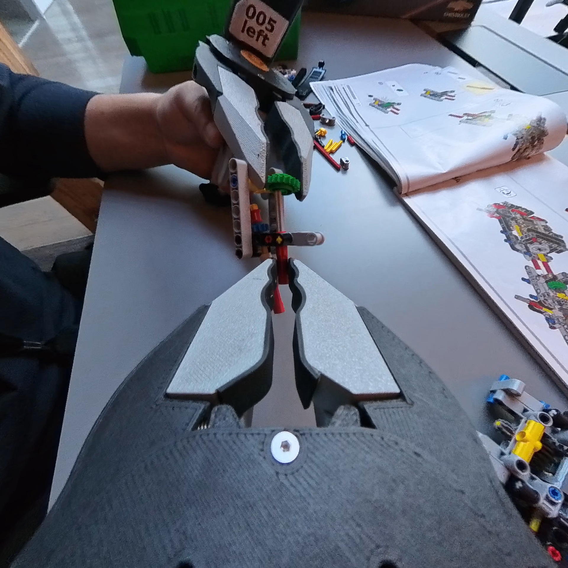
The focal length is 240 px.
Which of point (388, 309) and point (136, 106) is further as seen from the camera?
point (136, 106)

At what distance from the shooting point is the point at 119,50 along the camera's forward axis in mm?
2347

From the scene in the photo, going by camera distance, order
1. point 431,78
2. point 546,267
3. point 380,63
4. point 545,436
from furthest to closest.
1. point 380,63
2. point 431,78
3. point 546,267
4. point 545,436

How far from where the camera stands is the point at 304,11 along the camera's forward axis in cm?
54.0

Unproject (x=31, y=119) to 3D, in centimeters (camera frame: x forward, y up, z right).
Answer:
(24.9, 17.2, -26.4)

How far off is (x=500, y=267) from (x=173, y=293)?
0.966 ft

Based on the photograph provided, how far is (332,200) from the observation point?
266 mm

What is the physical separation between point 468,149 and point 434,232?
0.11 m

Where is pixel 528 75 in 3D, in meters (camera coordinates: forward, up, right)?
(0.373, 0.326, 0.382)

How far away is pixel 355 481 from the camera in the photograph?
0.04m

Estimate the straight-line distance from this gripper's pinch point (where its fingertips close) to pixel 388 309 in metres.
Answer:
0.11

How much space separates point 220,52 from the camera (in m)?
0.17

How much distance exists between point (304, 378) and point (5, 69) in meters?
0.44

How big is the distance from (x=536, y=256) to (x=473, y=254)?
0.05m

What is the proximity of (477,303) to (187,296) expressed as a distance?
25.3 cm

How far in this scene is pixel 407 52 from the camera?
1.402ft

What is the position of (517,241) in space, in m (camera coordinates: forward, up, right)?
(0.224, 0.040, 0.219)

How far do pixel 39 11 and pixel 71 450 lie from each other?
5.13m

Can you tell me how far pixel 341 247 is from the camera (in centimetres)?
23.6

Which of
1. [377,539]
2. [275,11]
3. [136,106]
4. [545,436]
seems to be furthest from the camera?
[136,106]

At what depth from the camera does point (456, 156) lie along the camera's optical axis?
25.9cm

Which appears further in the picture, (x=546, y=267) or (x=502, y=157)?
(x=502, y=157)

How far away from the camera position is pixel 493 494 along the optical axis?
0.05 m

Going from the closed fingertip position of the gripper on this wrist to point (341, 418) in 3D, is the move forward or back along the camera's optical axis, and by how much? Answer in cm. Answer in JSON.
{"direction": "back", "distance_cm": 9.5}

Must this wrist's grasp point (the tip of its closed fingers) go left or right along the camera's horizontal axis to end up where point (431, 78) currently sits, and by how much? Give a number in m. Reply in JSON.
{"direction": "right", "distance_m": 0.229}

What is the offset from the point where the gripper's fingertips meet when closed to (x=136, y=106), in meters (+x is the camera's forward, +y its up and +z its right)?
(0.088, 0.165, -0.148)

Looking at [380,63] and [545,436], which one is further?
[380,63]
